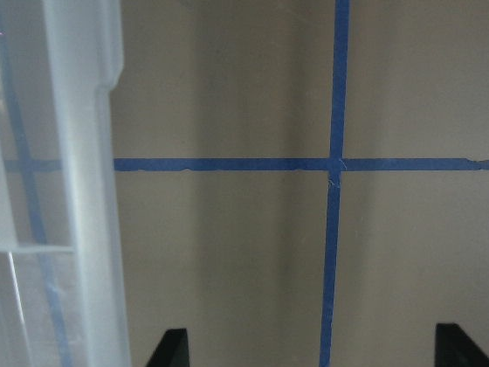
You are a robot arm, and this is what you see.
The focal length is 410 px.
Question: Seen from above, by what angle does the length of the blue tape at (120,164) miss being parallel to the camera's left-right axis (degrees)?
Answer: 1 degree

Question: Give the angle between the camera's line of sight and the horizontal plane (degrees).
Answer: 71 degrees

